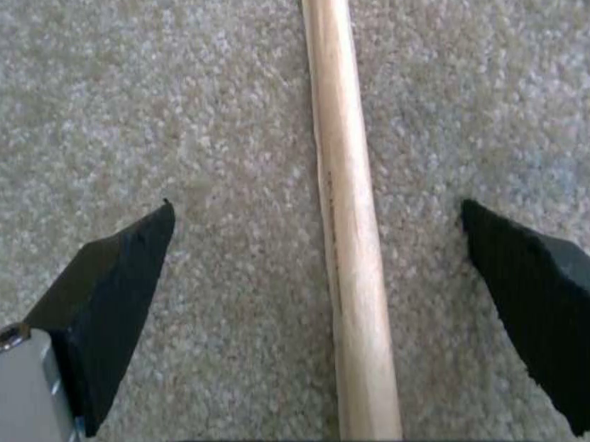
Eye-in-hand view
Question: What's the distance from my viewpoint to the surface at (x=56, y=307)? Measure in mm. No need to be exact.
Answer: about 72 mm

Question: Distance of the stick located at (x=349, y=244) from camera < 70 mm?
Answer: no

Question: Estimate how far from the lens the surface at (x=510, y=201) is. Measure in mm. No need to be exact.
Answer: about 126 mm

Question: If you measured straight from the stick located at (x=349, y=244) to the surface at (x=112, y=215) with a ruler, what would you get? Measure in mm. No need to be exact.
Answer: about 93 mm

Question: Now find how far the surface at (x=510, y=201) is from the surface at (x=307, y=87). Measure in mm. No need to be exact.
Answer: about 83 mm

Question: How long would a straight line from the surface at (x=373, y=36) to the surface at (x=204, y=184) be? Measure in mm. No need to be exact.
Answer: about 82 mm

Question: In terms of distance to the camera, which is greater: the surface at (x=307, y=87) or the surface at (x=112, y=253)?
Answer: the surface at (x=307, y=87)

